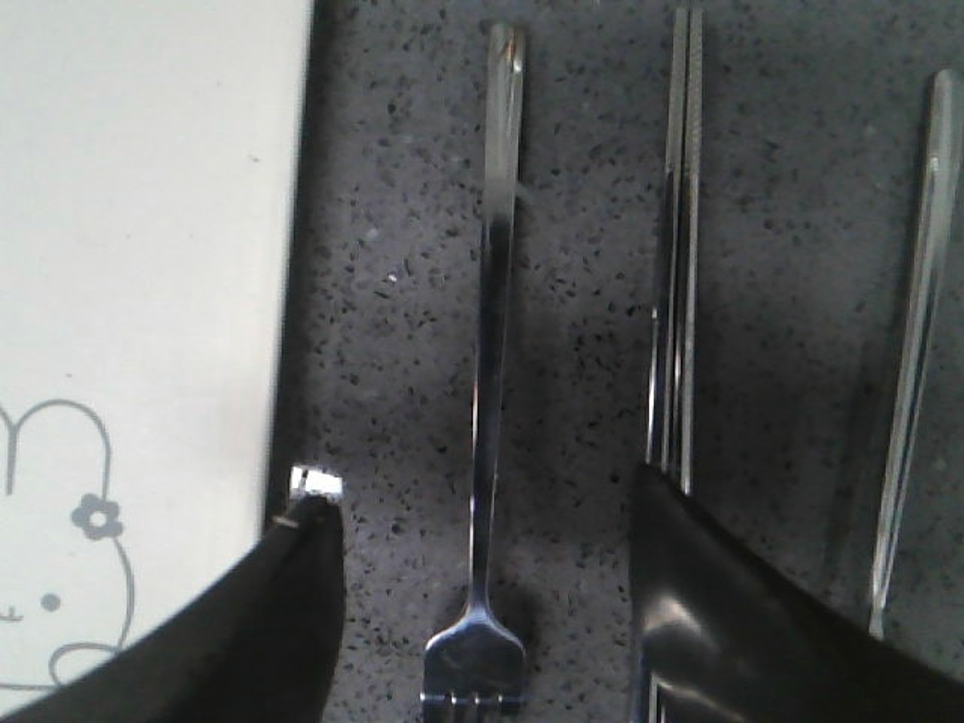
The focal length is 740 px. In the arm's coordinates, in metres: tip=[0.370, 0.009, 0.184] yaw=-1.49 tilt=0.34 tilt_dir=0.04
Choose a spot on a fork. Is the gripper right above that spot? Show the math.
Fork: pixel (473, 681)
Spot straight below the gripper: (489, 468)
Offset right in the picture ≈ -0.005 m
Offset up in the picture ≈ -0.052 m
Picture right, in the arm's axes = (cos(yaw), sin(yaw)) = (cos(-1.49), sin(-1.49)) = (0.081, -0.997)
Picture up, in the arm's axes = (-sin(yaw), cos(yaw)) = (0.997, 0.081)
Move = offset right × picture right + offset up × picture up = -0.005 × (0.081, -0.997) + (-0.052) × (0.997, 0.081) = (-0.052, 0.001) m
Goal = tip + move = (0.370, 0.009) + (-0.052, 0.001) = (0.318, 0.010) m
Length of the move = √((-0.052)² + 0.001²) = 0.052 m
Lined up (within 0.02 m)? 0.052 ≥ 0.02, so no
